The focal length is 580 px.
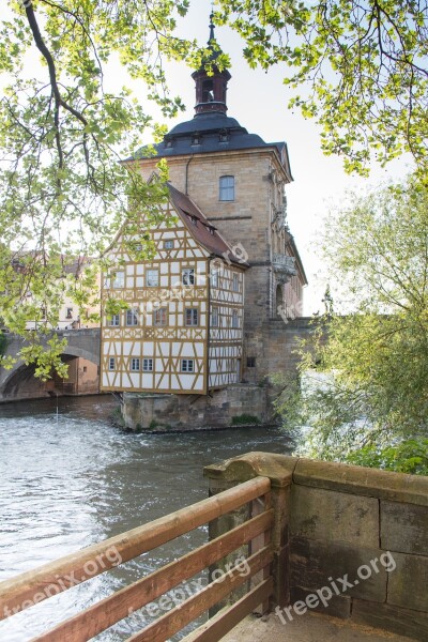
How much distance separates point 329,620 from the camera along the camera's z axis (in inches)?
123

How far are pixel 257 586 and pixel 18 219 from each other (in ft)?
12.5

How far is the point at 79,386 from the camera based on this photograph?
3662 centimetres

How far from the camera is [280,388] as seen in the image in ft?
78.2

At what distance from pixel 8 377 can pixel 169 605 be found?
2433 cm

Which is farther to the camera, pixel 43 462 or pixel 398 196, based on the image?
pixel 43 462

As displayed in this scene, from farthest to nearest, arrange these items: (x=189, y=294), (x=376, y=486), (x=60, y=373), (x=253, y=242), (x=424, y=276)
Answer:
(x=253, y=242) > (x=189, y=294) > (x=424, y=276) > (x=60, y=373) > (x=376, y=486)

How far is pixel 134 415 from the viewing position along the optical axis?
21266 millimetres

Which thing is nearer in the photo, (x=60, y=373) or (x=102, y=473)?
(x=60, y=373)

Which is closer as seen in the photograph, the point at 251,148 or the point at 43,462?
the point at 43,462

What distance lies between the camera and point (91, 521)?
38.4 ft

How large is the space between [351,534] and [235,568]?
0.70 m

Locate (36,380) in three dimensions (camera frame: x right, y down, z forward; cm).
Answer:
(-1052, 353, 3438)

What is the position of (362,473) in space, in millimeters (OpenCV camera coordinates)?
(796, 819, 3107)

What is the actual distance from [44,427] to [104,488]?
997 cm

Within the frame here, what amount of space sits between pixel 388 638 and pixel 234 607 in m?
0.86

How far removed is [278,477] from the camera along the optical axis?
123 inches

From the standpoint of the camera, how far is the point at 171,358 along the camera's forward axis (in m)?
21.5

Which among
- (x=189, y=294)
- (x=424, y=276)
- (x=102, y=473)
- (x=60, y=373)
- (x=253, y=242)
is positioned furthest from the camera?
(x=253, y=242)

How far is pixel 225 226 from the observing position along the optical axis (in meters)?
26.2

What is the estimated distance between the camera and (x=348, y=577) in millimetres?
3092

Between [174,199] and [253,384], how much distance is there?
8.15 metres

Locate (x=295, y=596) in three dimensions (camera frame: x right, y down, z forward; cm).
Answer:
(46, 153, 322)
